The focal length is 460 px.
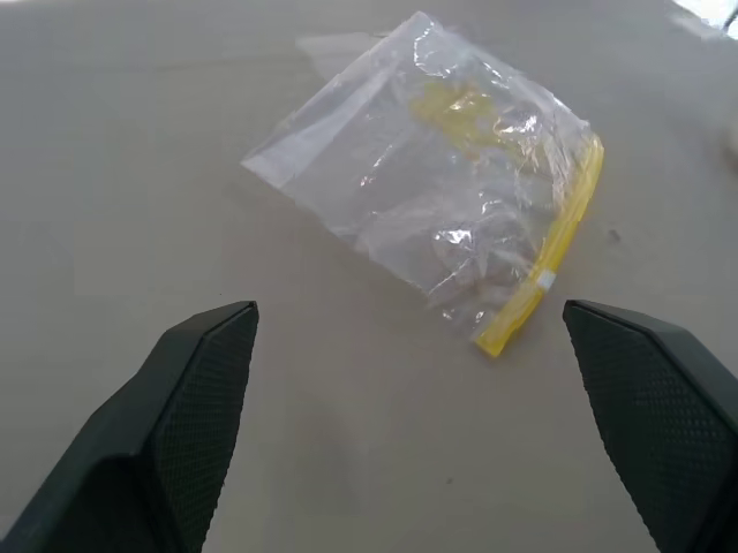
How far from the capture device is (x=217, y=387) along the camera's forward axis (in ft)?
0.250

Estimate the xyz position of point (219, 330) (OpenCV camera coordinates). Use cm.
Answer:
(-2.6, 0.9, 8.0)

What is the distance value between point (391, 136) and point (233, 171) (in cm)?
9.6

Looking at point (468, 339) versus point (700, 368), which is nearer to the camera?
point (700, 368)

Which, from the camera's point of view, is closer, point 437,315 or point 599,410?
point 599,410

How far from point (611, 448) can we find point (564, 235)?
0.173 meters

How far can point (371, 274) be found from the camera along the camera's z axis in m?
0.200

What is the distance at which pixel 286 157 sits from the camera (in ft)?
0.765

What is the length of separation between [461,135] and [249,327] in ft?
0.728

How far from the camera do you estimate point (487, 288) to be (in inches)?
8.33

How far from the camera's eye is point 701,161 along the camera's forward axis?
35.2 cm

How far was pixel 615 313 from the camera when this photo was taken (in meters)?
0.087

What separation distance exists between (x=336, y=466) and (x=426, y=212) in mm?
140

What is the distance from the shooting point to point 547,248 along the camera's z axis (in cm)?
23.3

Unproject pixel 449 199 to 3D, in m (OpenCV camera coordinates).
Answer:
(0.043, -0.043, 0.241)

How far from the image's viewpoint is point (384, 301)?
19.3 centimetres

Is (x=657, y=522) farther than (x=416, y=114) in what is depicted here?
No

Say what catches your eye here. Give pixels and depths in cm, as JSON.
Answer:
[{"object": "bag", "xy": [444, 173], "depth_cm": 25.4}]
